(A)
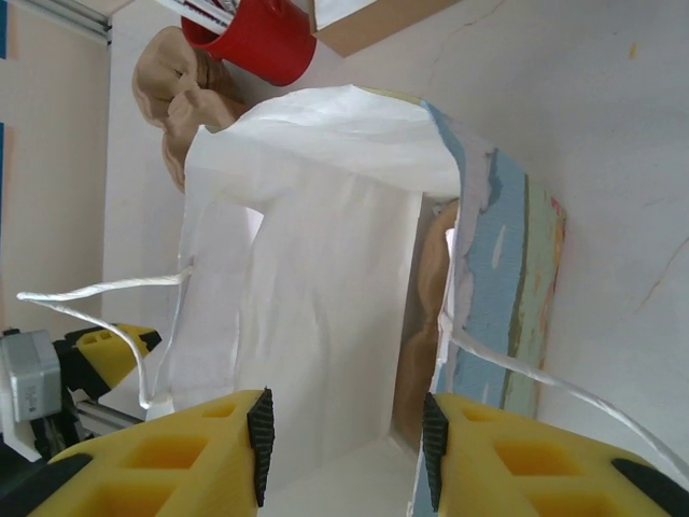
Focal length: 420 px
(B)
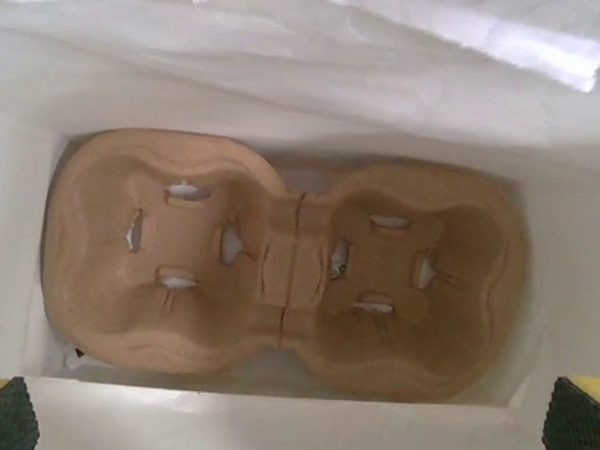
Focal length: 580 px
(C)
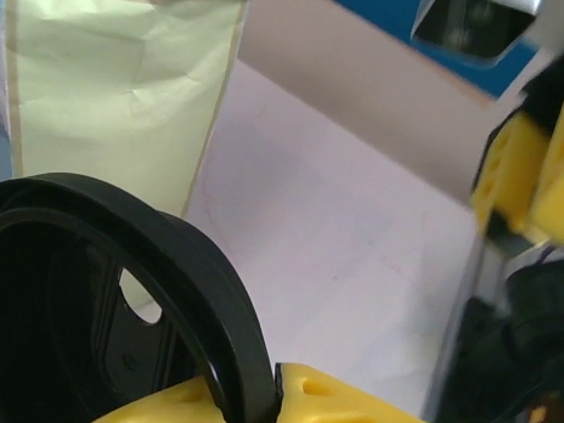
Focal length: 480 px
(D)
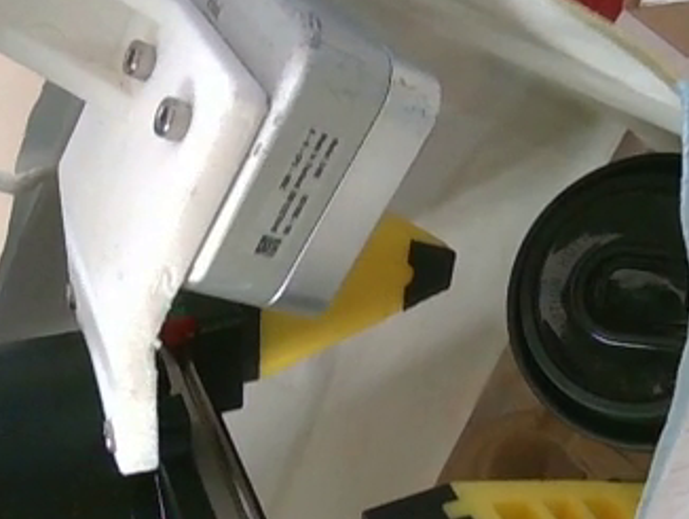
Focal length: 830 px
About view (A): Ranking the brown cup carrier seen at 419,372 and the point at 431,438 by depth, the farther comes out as the brown cup carrier seen at 419,372.
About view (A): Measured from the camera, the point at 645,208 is 31 centimetres away.
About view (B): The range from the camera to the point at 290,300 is 26 centimetres.
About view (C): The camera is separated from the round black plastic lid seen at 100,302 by 12 centimetres.
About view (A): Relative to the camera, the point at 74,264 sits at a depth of 79 centimetres.
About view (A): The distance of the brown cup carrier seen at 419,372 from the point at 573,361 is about 12 centimetres.
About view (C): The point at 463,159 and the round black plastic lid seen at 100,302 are 66 centimetres apart.
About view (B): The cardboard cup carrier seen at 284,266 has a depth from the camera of 26 centimetres.
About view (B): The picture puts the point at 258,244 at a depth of 26 centimetres.
